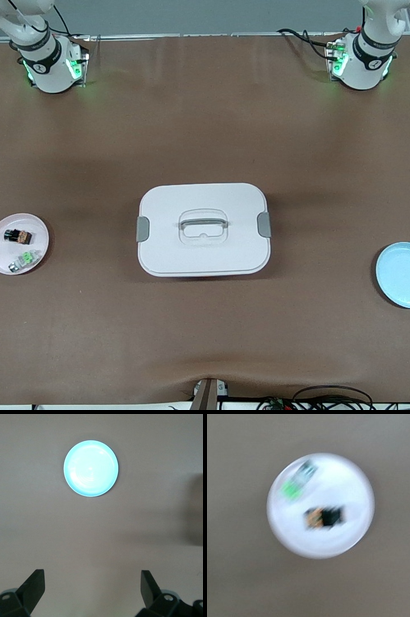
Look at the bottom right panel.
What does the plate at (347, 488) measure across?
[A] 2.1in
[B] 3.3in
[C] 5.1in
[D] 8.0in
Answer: D
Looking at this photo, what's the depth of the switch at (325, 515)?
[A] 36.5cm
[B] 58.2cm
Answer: B
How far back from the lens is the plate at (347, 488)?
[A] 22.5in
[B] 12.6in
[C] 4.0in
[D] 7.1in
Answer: A
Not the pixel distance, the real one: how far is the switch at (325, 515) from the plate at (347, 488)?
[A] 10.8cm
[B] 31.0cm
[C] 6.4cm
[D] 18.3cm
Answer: C
